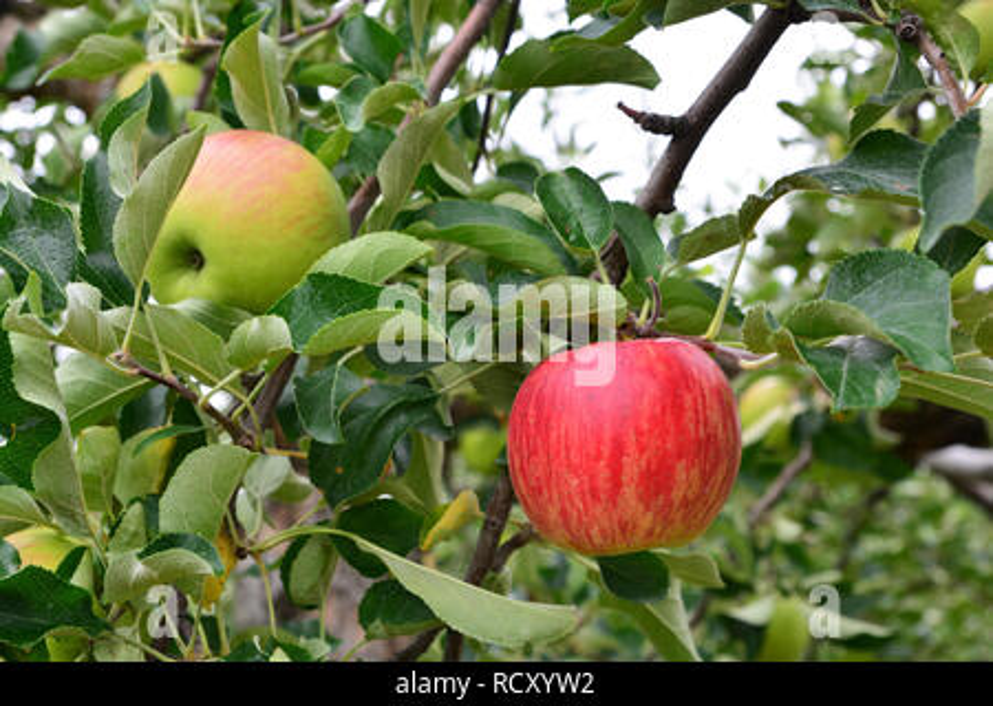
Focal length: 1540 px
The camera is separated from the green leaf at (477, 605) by 50.2 centimetres.
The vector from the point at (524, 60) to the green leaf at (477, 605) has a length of 20.3 centimetres.
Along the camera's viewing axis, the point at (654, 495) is 49.7 centimetres out.
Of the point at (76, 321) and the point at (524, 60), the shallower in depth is the point at (76, 321).
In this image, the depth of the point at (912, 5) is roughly 50.7 centimetres.
